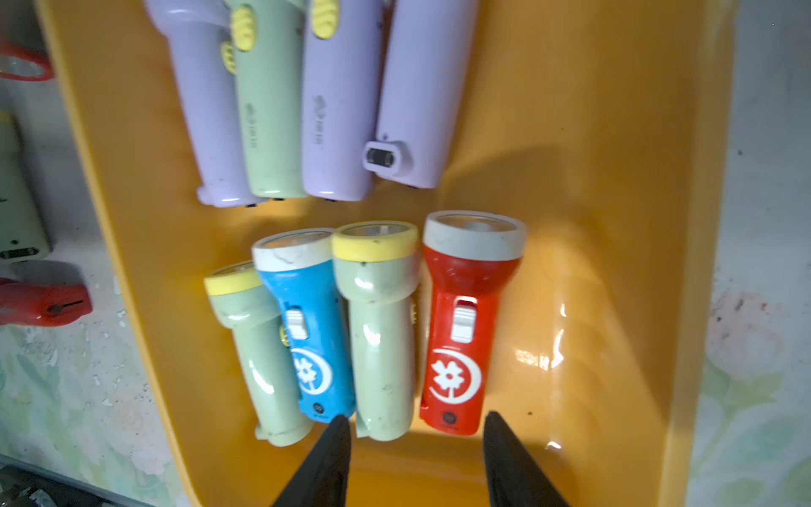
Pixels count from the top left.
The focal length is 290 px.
Depth-wise, along the approach, the yellow tray located at (548, 351) lies in front of the fingers by 2.6 inches.
In this image, the yellow tray located at (548, 351) sits on the gripper's right.
